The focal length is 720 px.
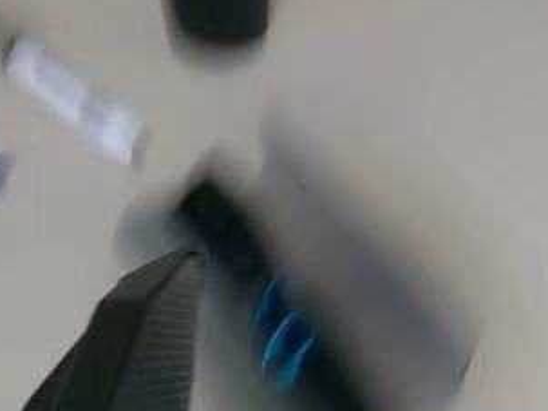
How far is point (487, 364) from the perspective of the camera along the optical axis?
11.77 inches

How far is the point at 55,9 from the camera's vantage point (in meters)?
0.436

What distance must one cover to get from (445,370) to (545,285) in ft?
0.222

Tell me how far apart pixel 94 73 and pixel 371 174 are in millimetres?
163

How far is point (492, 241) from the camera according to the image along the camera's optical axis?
33.4 cm

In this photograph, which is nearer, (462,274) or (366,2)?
(462,274)

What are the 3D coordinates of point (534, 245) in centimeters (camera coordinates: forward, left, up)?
(33.3, -12.6, -1.9)

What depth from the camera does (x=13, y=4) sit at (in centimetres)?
43.9

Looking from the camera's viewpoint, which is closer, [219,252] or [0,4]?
[219,252]

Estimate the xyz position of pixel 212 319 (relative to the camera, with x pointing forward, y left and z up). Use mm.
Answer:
(318, 26, -50)

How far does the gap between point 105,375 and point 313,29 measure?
36.3 cm

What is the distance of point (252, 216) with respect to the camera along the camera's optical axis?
337mm

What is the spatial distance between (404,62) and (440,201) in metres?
0.103

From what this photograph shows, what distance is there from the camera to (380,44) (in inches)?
16.53

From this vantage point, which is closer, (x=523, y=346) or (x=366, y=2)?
(x=523, y=346)

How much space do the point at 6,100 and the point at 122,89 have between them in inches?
2.32

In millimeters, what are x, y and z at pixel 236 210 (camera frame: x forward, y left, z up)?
(335, 17, -3)

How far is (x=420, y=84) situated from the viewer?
399 millimetres

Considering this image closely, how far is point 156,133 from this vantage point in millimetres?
377

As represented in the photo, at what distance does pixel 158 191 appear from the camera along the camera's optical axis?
35.6 cm

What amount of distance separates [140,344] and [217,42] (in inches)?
13.05
